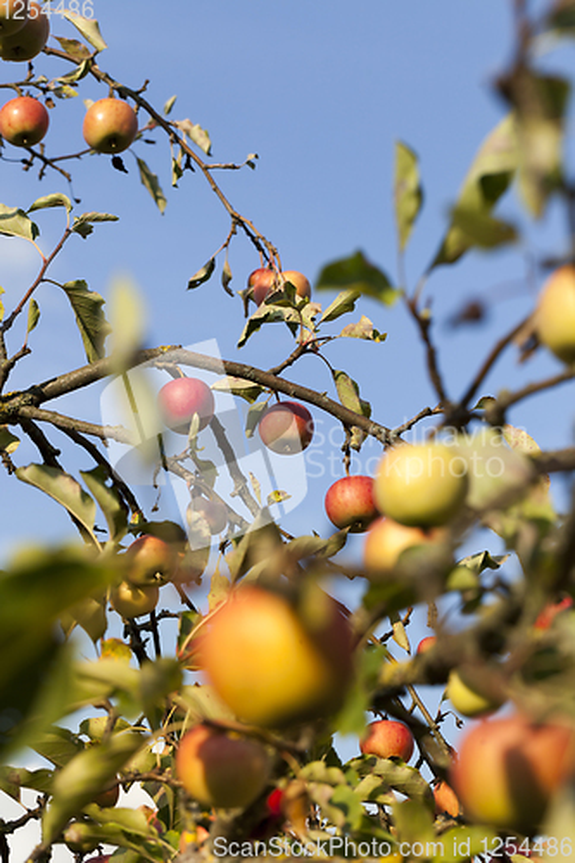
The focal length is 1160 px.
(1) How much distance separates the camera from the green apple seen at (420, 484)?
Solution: 69.8 centimetres.
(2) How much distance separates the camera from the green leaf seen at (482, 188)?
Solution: 64.2 centimetres.
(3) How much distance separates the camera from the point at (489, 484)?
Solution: 69.3 centimetres.
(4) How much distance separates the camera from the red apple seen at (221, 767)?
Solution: 71.7 centimetres.
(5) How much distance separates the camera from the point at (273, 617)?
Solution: 66.4 centimetres.
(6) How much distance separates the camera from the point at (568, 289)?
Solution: 62.2 centimetres.
